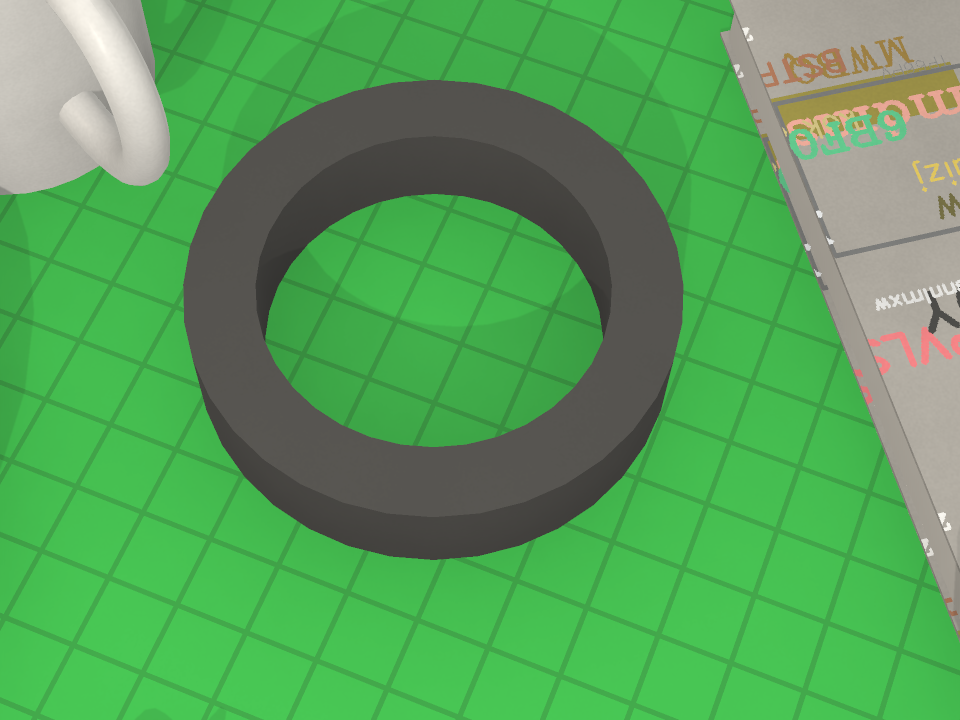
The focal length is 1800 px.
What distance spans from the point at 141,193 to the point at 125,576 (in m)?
0.10

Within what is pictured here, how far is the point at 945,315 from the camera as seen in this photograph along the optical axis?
392 millimetres

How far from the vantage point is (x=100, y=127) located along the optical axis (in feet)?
1.30

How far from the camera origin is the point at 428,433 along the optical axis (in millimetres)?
394

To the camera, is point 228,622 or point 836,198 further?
point 836,198

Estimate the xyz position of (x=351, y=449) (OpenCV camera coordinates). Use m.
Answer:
(-0.026, 0.018, 0.366)

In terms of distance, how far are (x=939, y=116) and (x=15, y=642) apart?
0.777 feet

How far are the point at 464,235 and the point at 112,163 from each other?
8.2cm

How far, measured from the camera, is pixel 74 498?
38.6 centimetres

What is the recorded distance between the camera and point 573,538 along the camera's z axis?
384mm

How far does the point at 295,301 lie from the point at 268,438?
51mm

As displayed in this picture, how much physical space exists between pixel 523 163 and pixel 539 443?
7.0cm

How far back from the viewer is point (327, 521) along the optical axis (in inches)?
14.73

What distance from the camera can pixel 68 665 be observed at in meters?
0.37

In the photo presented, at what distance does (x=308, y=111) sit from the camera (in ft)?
1.32

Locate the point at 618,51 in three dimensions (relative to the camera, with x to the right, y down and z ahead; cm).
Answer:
(3.4, -7.6, 44.2)

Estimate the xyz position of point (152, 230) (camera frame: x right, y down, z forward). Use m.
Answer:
(-0.076, -0.030, 0.416)

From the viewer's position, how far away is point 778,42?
1.394 ft

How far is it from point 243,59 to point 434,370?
0.318 feet

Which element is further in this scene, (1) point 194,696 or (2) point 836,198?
(2) point 836,198
